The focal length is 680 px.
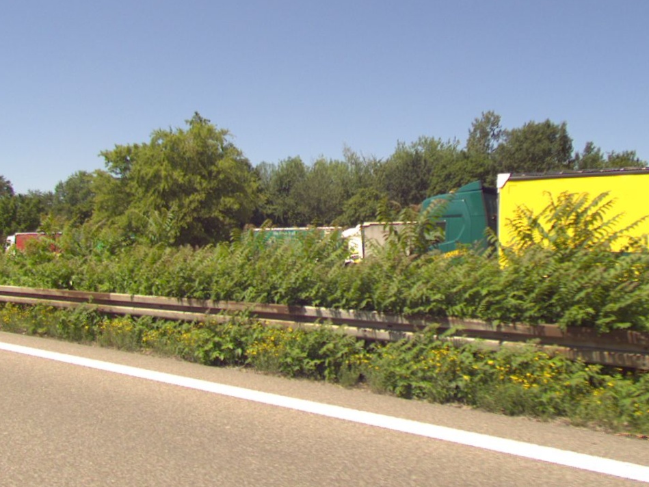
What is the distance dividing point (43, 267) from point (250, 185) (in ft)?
113

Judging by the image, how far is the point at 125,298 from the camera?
1030 centimetres

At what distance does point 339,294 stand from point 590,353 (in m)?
2.92

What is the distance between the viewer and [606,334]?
6.02 metres

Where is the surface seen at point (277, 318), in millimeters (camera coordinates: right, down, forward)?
(-582, 905, 8469)

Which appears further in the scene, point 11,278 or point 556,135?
point 556,135

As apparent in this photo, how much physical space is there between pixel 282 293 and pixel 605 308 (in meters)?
3.95

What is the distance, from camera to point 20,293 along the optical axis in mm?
12382

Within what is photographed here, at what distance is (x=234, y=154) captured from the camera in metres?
45.2

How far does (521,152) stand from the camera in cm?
7644

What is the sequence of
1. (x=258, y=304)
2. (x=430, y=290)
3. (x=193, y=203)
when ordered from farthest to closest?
(x=193, y=203) > (x=258, y=304) > (x=430, y=290)

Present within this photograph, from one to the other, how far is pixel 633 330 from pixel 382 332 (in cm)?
251

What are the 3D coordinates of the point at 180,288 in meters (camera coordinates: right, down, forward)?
(-2.10, 0.64, 9.81)

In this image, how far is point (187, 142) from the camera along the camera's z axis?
45869 mm

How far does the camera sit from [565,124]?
76.5m

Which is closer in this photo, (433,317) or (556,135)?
(433,317)

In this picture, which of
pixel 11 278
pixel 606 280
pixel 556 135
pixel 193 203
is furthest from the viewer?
pixel 556 135

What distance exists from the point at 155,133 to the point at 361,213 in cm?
3004

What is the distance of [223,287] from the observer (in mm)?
9134

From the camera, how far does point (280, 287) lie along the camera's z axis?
888 centimetres

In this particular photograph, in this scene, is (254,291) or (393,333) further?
(254,291)

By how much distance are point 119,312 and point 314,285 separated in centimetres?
386

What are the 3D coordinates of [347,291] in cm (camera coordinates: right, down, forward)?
(26, 53, 794)
